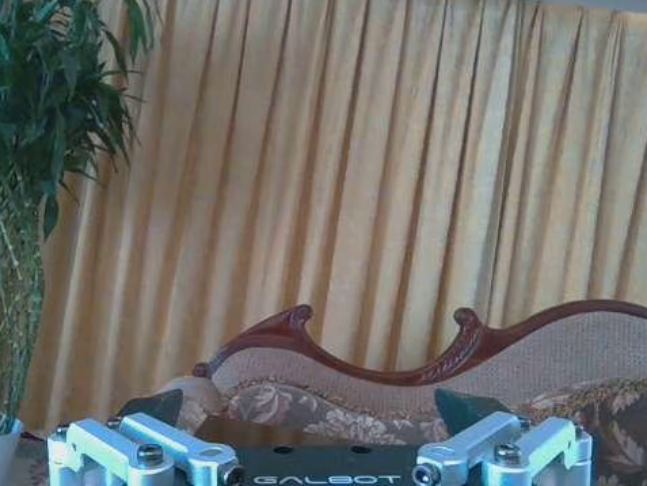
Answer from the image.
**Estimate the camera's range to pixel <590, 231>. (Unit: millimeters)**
~2441 mm

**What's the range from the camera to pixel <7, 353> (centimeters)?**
~177 cm

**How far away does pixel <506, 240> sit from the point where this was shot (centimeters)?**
~242 cm

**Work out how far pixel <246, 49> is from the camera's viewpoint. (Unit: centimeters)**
~243 cm

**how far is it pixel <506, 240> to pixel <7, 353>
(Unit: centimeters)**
~206 cm

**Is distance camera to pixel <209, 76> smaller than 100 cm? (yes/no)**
no

